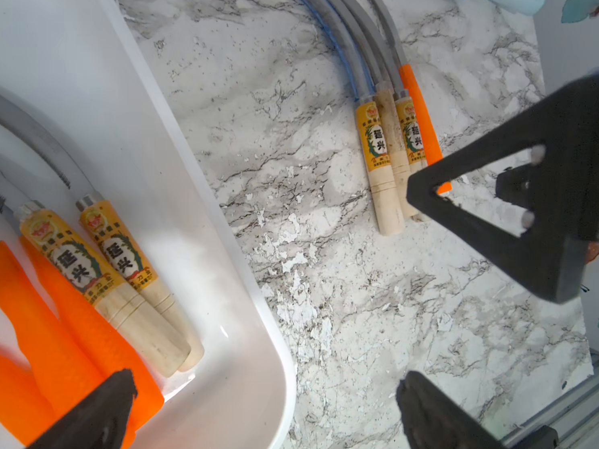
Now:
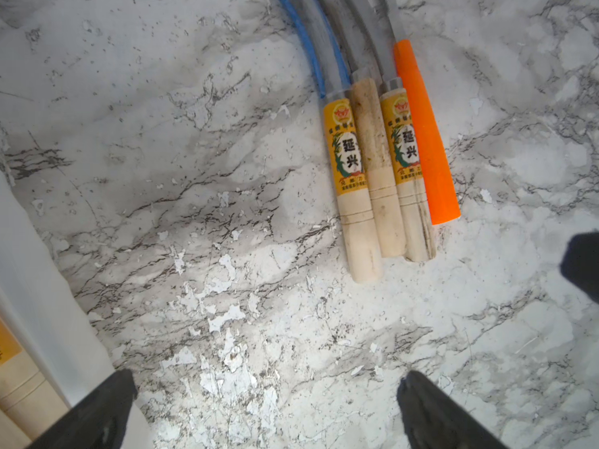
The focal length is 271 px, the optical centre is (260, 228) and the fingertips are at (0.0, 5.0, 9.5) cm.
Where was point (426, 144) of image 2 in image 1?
[426, 136]
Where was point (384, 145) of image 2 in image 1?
[400, 135]
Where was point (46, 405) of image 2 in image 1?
[180, 316]
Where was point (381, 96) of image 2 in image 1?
[395, 101]
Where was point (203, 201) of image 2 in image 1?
[276, 172]
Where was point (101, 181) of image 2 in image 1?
[206, 153]
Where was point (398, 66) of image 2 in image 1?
[404, 82]
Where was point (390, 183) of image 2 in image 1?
[405, 162]
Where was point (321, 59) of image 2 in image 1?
[354, 73]
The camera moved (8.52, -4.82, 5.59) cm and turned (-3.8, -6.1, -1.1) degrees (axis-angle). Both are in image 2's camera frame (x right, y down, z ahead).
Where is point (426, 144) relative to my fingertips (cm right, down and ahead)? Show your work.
Same point in image 1: (426, 136)
Lens distortion: small
With the camera's turn undone = (426, 136) rotated by (3.8, 6.1, 1.1) degrees = (476, 111)
Shift in x = 476 - 426 = 50 px
Pixels from centre = 476 - 260 = 216 px
Depth = (focal length * move right - pixels from centre * move ahead) / shift = (271 * 8.52 - 216 * 5.59) / 50 = (2308.92 - 1207.44) / 50 = 1101.48 / 50 = 22.0 cm
Right of the camera ~ 13.5 cm
Down from the camera ~ -6.4 cm
From the fingertips = (right, down, depth) - fingertips = (13.5, -6.4, 22.0) - (0.0, 5.0, 9.5) = (13.5, -11.4, 12.5) cm
Between the fingers? no
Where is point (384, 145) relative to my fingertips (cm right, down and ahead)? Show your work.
Same point in image 1: (400, 135)
Lens distortion: small
With the camera's turn undone = (400, 135) rotated by (3.8, 6.1, 1.1) degrees = (445, 111)
Shift in x = 445 - 384 = 61 px
Pixels from centre = 445 - 260 = 185 px
Depth = (focal length * move right - pixels from centre * move ahead) / shift = (271 * 8.52 - 185 * 5.59) / 61 = (2308.92 - 1034.15) / 61 = 1274.77 / 61 = 20.9 cm
Right of the camera ~ 9.6 cm
Down from the camera ~ -6.0 cm
From the fingertips = (right, down, depth) - fingertips = (9.6, -6.0, 20.9) - (0.0, 5.0, 9.5) = (9.6, -11.0, 11.4) cm
Between the fingers? no
